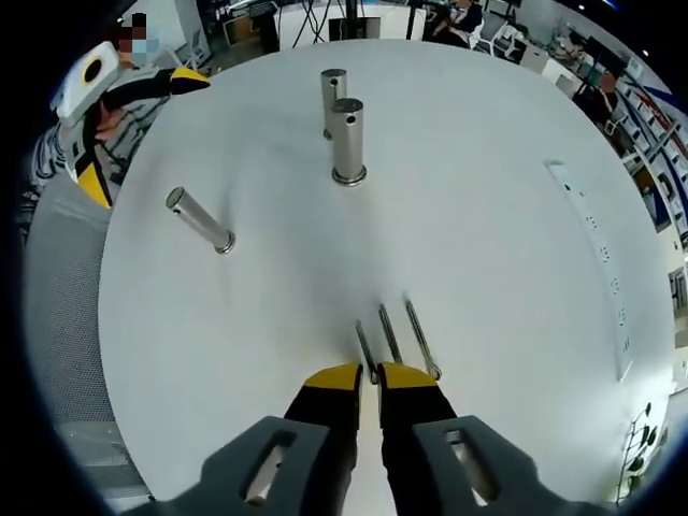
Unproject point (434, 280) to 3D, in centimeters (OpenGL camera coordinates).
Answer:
(4.9, -1.2, -13.9)

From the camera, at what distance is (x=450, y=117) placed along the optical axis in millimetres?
201

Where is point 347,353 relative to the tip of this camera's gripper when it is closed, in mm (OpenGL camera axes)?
(-10, 9, 2)

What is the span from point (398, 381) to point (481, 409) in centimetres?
8.1

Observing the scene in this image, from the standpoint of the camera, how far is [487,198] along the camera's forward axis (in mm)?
163

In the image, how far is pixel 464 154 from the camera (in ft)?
0.59

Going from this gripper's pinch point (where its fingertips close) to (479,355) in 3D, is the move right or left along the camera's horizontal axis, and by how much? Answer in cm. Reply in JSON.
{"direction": "right", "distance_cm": 7.4}

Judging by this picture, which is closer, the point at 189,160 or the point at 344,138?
the point at 344,138

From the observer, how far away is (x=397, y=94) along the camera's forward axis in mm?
214

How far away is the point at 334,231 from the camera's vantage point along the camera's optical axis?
0.15 m

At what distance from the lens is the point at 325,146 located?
17.7cm

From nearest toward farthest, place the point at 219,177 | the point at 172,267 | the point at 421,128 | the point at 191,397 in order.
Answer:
the point at 191,397, the point at 172,267, the point at 219,177, the point at 421,128

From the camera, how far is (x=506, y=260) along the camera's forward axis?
14.4cm

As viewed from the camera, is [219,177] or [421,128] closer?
[219,177]

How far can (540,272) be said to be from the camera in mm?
141

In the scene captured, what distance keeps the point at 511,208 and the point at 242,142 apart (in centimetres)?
26.2

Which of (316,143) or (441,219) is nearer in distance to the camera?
(441,219)

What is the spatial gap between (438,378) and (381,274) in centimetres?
7.4

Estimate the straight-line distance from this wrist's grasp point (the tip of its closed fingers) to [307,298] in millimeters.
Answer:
53

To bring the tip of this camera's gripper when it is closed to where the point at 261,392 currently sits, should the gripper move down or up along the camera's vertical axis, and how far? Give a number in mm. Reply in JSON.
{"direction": "down", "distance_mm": 19}

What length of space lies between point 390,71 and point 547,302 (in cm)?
34.6

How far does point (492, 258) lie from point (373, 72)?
29.3 cm

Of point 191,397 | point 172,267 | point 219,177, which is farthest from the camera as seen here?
point 219,177

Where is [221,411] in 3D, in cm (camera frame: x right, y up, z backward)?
(-9.2, -10.0, -10.6)

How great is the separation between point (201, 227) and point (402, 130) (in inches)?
7.39

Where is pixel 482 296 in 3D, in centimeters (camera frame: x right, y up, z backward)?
(8.3, -2.3, -13.5)

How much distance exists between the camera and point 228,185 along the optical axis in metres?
0.16
